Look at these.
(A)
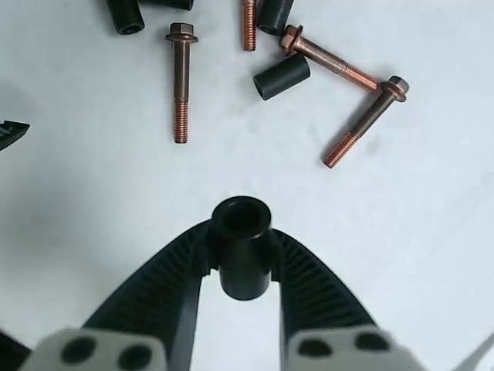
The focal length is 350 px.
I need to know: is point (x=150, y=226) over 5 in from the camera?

Yep

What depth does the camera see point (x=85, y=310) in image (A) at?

9.9 in

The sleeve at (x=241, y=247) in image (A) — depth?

4.6 in

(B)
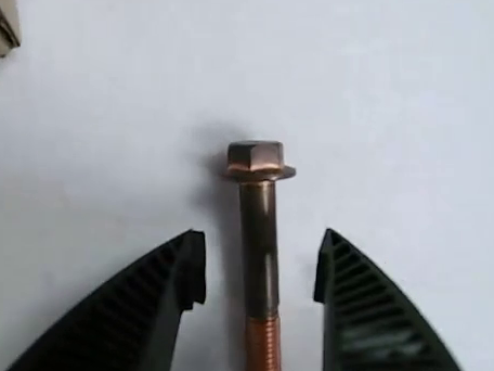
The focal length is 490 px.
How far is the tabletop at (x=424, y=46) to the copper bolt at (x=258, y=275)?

2.9 in

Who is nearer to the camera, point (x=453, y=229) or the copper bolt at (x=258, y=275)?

The copper bolt at (x=258, y=275)

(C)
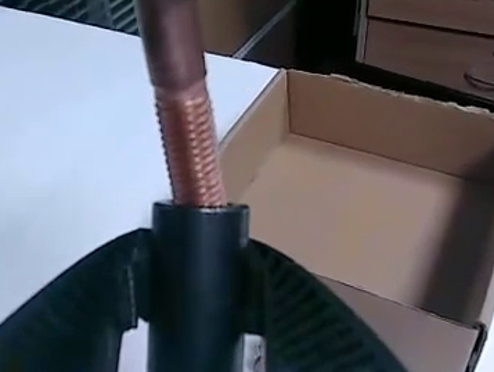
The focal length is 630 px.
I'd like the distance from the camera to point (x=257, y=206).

14.6 in

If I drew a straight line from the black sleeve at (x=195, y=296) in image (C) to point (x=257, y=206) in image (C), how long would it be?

9.7 in

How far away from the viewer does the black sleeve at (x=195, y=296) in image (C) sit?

4.9 in

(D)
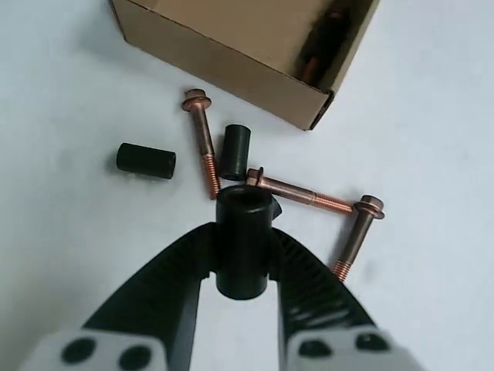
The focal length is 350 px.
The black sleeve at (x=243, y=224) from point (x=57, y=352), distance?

2.4 in

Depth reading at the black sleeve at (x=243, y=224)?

4.6 in

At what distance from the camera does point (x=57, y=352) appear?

2.8 in

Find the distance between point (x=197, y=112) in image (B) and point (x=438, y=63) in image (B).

2.6 in

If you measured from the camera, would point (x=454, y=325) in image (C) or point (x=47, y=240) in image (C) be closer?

Point (x=454, y=325) in image (C)

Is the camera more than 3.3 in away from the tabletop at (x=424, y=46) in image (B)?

Yep

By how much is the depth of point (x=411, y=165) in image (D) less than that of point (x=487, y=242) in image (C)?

3.6 in

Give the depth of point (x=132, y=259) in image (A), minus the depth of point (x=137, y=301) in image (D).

6.1 in

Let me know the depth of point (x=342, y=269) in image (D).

8.4 in

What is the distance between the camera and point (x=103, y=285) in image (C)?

4.5 in

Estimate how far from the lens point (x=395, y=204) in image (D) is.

9.3 in

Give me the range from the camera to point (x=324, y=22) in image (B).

4.8 in

